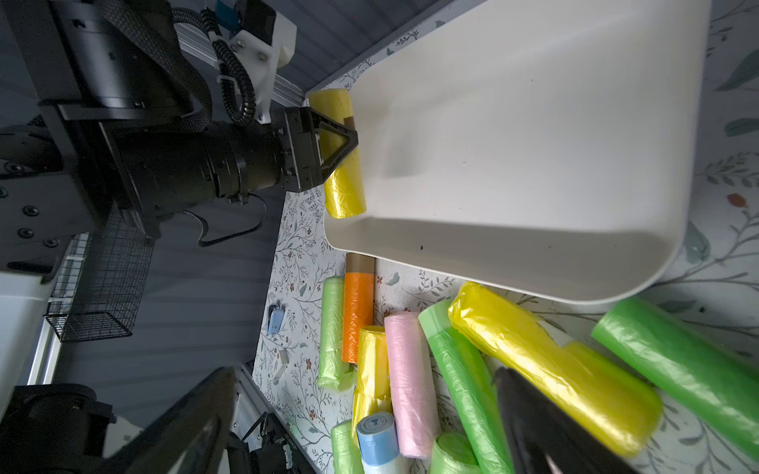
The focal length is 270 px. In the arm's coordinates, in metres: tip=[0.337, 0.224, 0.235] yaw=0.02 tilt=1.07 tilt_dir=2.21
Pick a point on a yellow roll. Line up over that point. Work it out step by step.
Yellow roll: at (610, 402)
Spot straight below the gripper: (533, 356)
Gap right in the picture ≈ 0.041 m
Gap up in the picture ≈ -0.024 m
Picture right, in the arm's axes = (cos(yaw), sin(yaw)) = (cos(0.02), sin(0.02)) = (1.000, 0.020)
Picture up, in the arm's axes = (-sin(yaw), cos(yaw)) = (-0.020, 1.000)
Move = gap right × picture right + gap up × picture up = 0.041 × (1.000, 0.020) + (-0.024) × (-0.020, 1.000) = (0.041, -0.023) m
New position = tip + move = (0.337, 0.224) + (0.041, -0.023) = (0.378, 0.201) m
Length of the move = √(0.041² + (-0.023)²) = 0.047 m
Already lined up (within 0.02 m)? 0.047 ≥ 0.02, so no
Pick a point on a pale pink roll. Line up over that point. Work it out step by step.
Pale pink roll: at (412, 387)
Spot straight below the gripper: (533, 356)
Gap right in the picture ≈ -0.125 m
Gap up in the picture ≈ -0.037 m
Picture right, in the arm's axes = (cos(yaw), sin(yaw)) = (cos(0.02), sin(0.02)) = (1.000, 0.020)
Picture up, in the arm's axes = (-sin(yaw), cos(yaw)) = (-0.020, 1.000)
Move = gap right × picture right + gap up × picture up = -0.125 × (1.000, 0.020) + (-0.037) × (-0.020, 1.000) = (-0.124, -0.040) m
New position = tip + move = (0.337, 0.224) + (-0.124, -0.040) = (0.213, 0.184) m
Length of the move = √((-0.124)² + (-0.040)²) = 0.130 m
Already lined up (within 0.02 m)? 0.130 ≥ 0.02, so no
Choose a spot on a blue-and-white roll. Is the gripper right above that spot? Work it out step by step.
Blue-and-white roll: at (375, 433)
Spot straight below the gripper: (533, 356)
Gap right in the picture ≈ -0.159 m
Gap up in the picture ≈ -0.079 m
Picture right, in the arm's axes = (cos(yaw), sin(yaw)) = (cos(0.02), sin(0.02)) = (1.000, 0.020)
Picture up, in the arm's axes = (-sin(yaw), cos(yaw)) = (-0.020, 1.000)
Move = gap right × picture right + gap up × picture up = -0.159 × (1.000, 0.020) + (-0.079) × (-0.020, 1.000) = (-0.157, -0.082) m
New position = tip + move = (0.337, 0.224) + (-0.157, -0.082) = (0.180, 0.142) m
Length of the move = √((-0.157)² + (-0.082)²) = 0.177 m
Lined up (within 0.02 m)? 0.177 ≥ 0.02, so no
